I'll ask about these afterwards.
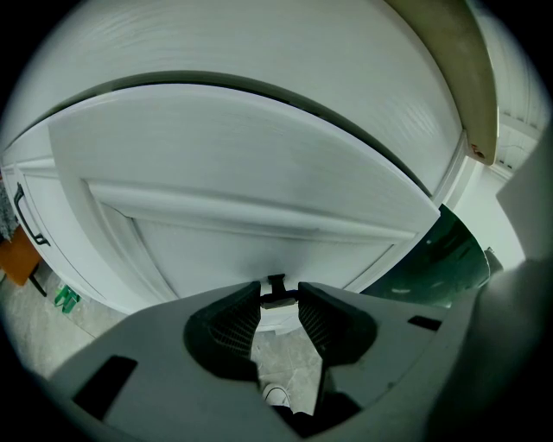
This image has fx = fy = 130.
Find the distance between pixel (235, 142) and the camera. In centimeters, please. 4.5
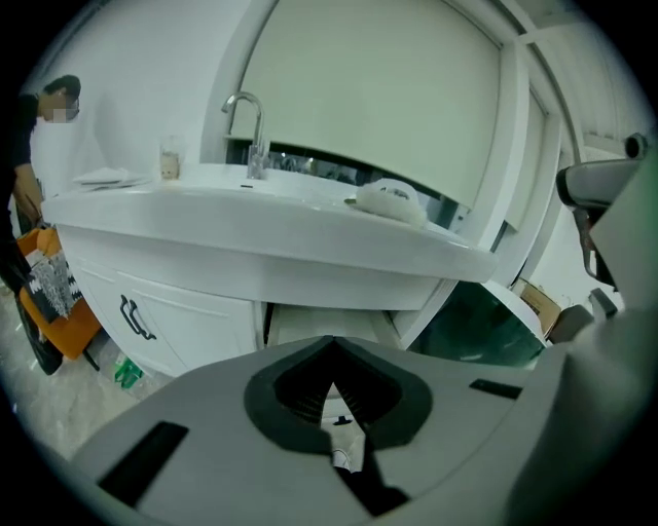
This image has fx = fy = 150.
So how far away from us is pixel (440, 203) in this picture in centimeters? 112.5
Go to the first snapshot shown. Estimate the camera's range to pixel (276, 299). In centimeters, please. 9.7
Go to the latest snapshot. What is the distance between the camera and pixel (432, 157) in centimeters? 67.6
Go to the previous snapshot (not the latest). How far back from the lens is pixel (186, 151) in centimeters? 4.3
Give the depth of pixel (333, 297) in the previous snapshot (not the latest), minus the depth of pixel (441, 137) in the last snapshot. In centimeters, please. -54.4
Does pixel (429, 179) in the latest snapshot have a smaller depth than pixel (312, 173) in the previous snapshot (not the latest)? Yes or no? No
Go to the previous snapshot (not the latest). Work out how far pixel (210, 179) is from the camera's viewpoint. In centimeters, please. 5.3
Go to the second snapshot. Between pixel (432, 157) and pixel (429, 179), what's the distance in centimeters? 12.4
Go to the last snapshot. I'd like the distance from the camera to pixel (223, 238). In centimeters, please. 12.2
